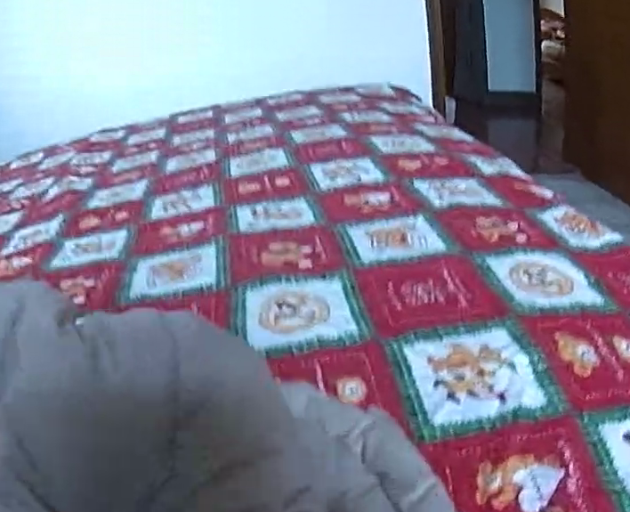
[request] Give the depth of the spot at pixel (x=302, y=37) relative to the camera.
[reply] That's 1889 millimetres.
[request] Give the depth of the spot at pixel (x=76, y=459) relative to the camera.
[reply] That's 99 millimetres.
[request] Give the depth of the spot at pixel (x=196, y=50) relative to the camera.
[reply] That's 1805 millimetres.
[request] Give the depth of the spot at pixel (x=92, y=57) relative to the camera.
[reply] That's 1714 millimetres.
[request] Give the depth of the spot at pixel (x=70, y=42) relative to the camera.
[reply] That's 1676 millimetres.
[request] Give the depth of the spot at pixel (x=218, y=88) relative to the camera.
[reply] That's 1877 millimetres.
